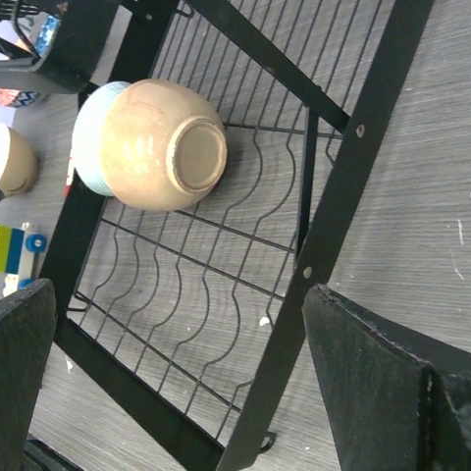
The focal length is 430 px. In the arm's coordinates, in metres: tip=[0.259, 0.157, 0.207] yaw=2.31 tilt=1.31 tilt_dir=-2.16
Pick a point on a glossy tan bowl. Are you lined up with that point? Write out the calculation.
Glossy tan bowl: pixel (165, 142)
Spot straight below the gripper: (376, 336)
Gap right in the image ≈ -0.094 m
Gap up in the image ≈ 0.141 m
Image right, in the arm's axes = (cos(yaw), sin(yaw)) = (cos(2.31), sin(2.31)) = (-0.674, 0.739)
Image up, in the arm's axes = (-sin(yaw), cos(yaw)) = (-0.739, -0.674)
Move = gap right * image right + gap up * image up = -0.094 * (-0.674, 0.739) + 0.141 * (-0.739, -0.674) = (-0.041, -0.164) m
Target = tip + move = (0.259, 0.157) + (-0.041, -0.164) = (0.218, -0.007) m
Length of the move = sqrt((-0.041)^2 + (-0.164)^2) = 0.169 m
Lined up (within 0.02 m)? 0.169 >= 0.02, so no
